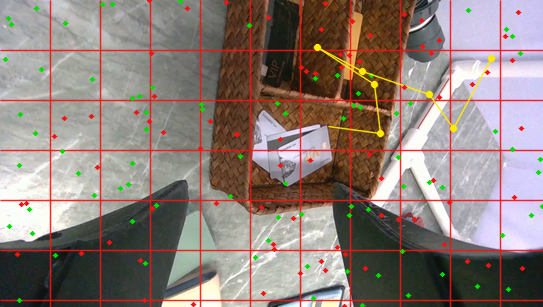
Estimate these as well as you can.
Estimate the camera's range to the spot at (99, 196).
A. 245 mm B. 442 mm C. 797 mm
A.
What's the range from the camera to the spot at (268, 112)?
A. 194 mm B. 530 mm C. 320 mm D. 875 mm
C.
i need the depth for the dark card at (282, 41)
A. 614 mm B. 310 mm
B.
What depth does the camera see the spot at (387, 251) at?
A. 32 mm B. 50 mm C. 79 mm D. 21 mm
C.
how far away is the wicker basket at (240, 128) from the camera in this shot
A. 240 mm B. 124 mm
A.
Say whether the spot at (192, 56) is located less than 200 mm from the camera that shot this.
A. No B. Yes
A.
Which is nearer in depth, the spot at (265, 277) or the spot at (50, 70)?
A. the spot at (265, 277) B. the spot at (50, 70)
B.
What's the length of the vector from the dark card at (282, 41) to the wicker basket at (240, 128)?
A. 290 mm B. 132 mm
B.
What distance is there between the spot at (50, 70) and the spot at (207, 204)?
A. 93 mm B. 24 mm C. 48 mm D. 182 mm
D.
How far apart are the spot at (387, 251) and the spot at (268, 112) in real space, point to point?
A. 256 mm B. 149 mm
A.
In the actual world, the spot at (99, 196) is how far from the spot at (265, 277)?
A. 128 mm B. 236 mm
B.
